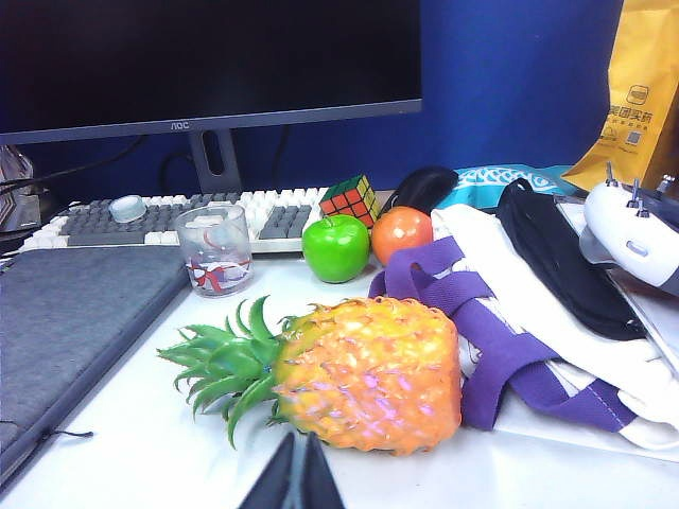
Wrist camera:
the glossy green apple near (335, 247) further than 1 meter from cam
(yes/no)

No

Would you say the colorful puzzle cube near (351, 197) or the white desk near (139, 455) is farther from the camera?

The colorful puzzle cube

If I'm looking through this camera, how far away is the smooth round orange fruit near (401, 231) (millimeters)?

533 millimeters

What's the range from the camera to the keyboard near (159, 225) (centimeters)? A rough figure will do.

69 centimeters

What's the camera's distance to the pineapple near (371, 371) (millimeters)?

295 millimeters

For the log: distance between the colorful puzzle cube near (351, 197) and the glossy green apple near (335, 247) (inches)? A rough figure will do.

4 inches

